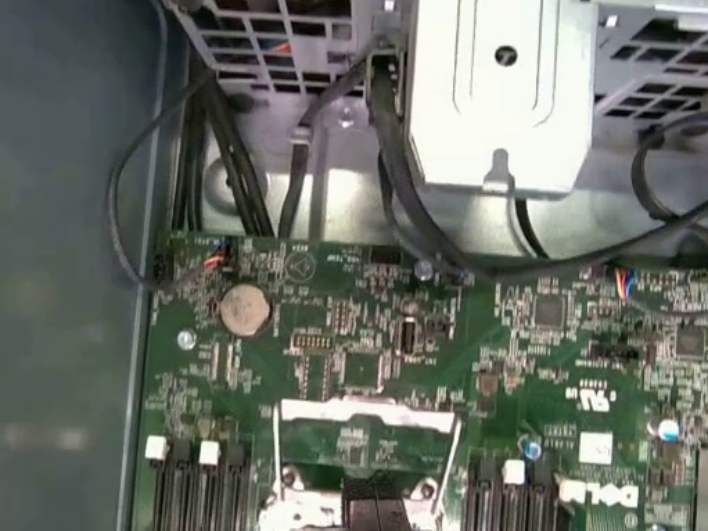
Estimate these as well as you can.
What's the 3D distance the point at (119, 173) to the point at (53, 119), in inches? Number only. 1.6
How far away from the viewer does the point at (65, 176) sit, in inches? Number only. 6.2
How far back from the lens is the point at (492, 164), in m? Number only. 0.145
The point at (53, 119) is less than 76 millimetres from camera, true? no
